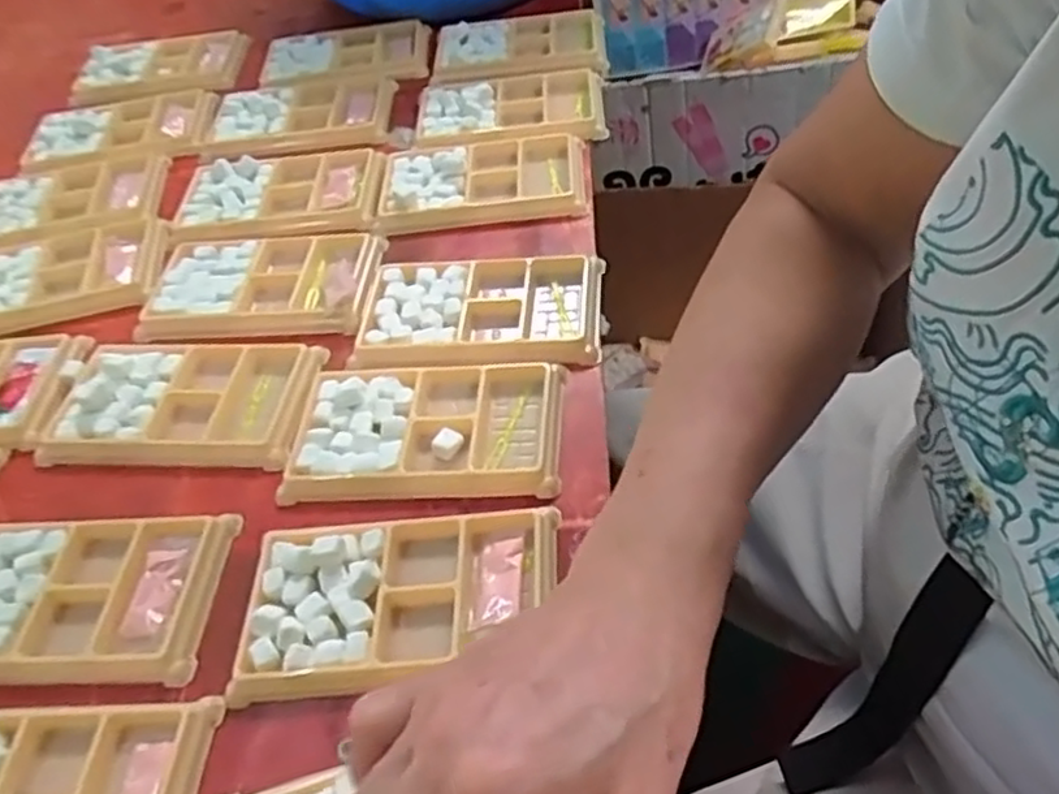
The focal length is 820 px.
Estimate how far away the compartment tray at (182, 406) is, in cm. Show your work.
Endpoints: (34, 459), (327, 350)
Physical span ≈ 16.8 cm
Apparent span = √((327 - 34)² + (459 - 350)²) = 313 px
Distance = focal length × physical span / apparent span = 820 × 16.8 / 313 = 44.0 cm
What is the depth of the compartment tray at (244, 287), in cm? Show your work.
Endpoints: (134, 338), (384, 239)
Physical span ≈ 16.3 cm
Apparent span = √((384 - 134)² + (338 - 239)²) = 269 px
Distance = focal length × physical span / apparent span = 820 × 16.3 / 269 = 49.7 cm
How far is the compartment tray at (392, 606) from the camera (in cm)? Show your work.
Endpoints: (247, 612), (555, 583)
Physical span ≈ 13.3 cm
Apparent span = √((555 - 247)² + (612 - 583)²) = 309 px
Distance = focal length × physical span / apparent span = 820 × 13.3 / 309 = 35.3 cm
